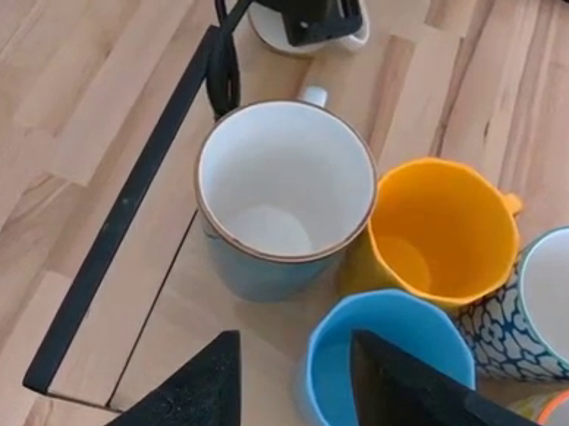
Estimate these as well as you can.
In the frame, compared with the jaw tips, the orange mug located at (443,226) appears higher.
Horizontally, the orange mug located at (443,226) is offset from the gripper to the right.
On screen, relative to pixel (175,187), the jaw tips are lower.
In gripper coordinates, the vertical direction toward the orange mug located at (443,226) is down.
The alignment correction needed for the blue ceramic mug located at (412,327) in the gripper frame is 0.08 m to the right and 0.07 m down.
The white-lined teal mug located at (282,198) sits 0.19 m from the gripper's fingertips.
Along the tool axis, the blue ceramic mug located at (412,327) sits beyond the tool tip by 0.15 m.
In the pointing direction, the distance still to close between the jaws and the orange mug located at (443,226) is 0.21 m.
